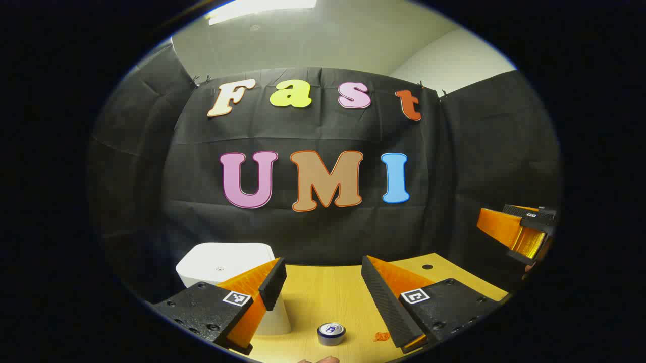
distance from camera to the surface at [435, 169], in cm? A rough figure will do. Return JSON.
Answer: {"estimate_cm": 68}
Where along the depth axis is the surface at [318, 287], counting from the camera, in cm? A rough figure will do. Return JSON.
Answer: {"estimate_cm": 48}
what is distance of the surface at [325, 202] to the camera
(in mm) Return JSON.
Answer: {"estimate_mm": 707}
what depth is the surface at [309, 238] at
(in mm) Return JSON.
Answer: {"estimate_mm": 706}
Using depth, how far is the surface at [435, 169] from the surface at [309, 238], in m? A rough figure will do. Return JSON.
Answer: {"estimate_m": 0.76}
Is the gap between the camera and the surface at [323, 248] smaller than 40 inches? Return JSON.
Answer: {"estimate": true}
